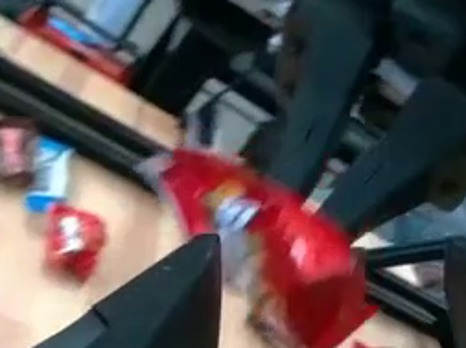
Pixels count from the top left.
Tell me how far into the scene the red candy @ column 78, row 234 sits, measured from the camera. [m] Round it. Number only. 0.54
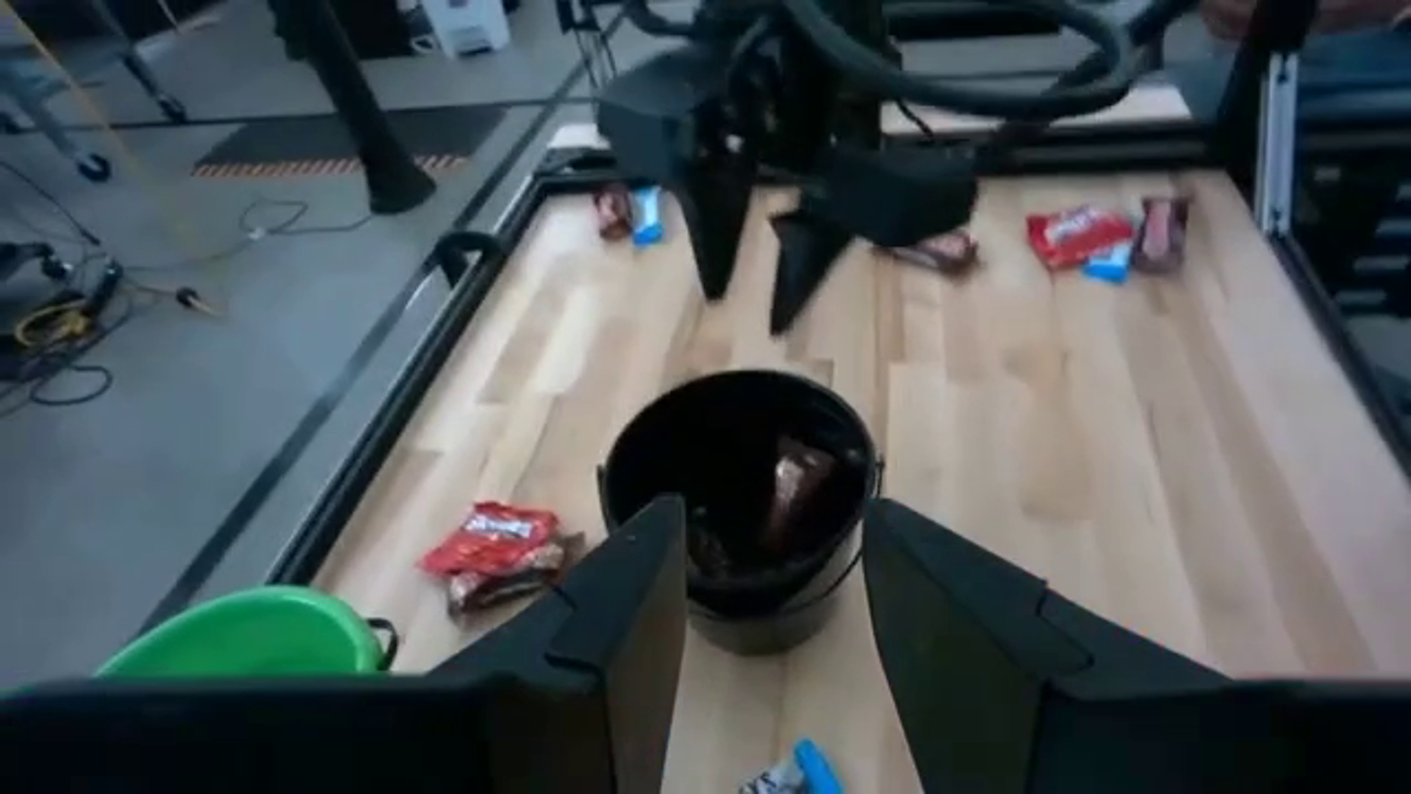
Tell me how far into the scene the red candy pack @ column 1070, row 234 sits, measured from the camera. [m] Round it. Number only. 0.64
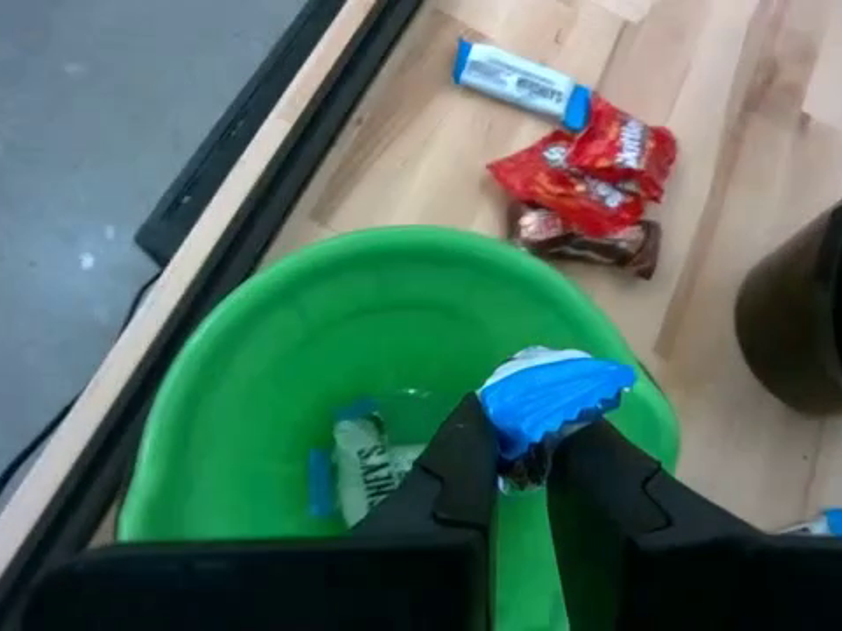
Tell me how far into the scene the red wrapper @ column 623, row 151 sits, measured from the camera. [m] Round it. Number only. 0.35
